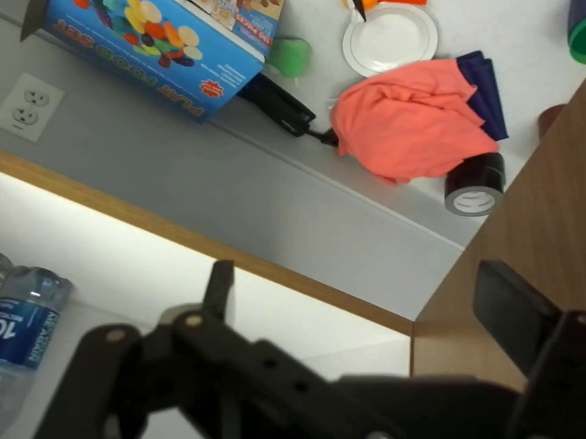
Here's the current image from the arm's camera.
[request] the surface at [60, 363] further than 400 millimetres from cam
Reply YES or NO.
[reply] YES
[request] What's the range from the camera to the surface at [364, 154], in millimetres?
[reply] 905
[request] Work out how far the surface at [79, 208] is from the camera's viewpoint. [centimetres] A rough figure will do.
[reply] 34
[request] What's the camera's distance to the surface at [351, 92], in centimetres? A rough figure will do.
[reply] 82
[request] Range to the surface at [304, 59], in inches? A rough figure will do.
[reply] 31
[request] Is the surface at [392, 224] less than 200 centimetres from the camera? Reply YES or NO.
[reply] YES
